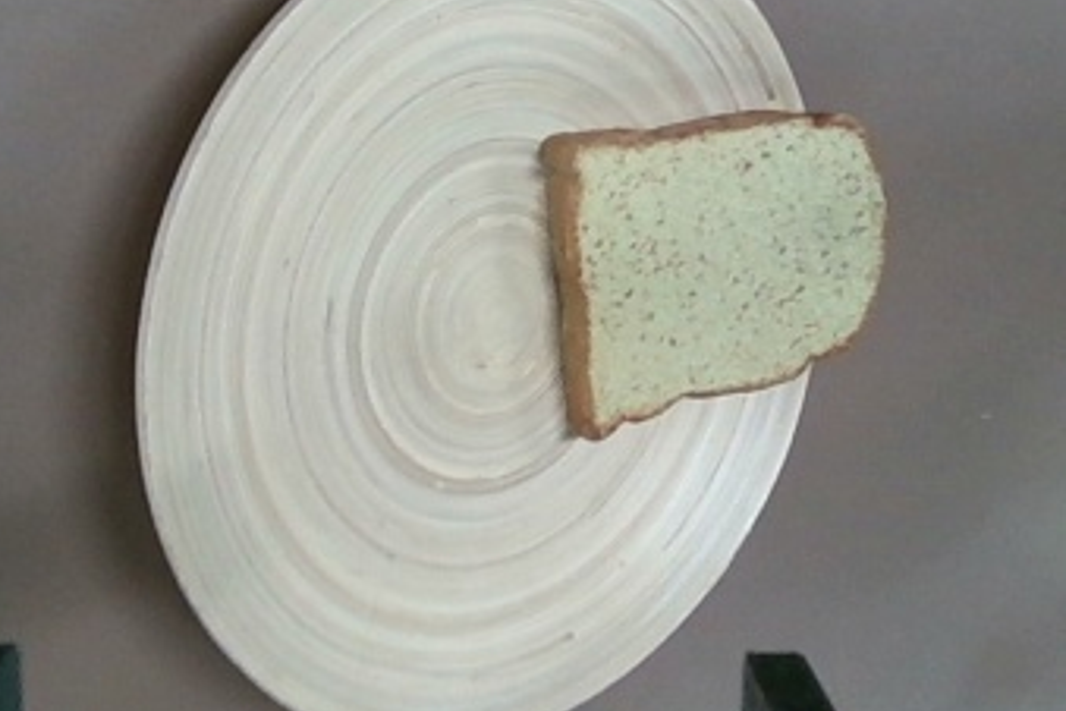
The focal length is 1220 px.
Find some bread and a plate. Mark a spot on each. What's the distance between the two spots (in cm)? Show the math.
Bread: at (721, 240), depth ≈ 46.4 cm
Plate: at (429, 571), depth ≈ 43.2 cm
Gap across the image ≈ 16.0 cm
Depth gap = 46.4 − 43.2 = 3.2 cm
Straight-line distance = √(gap across the image² + depth gap²) = √(16.0² + 3.2²) = 16.3 cm
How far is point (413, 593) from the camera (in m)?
0.43
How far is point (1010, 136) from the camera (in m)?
0.66
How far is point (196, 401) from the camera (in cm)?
35.4
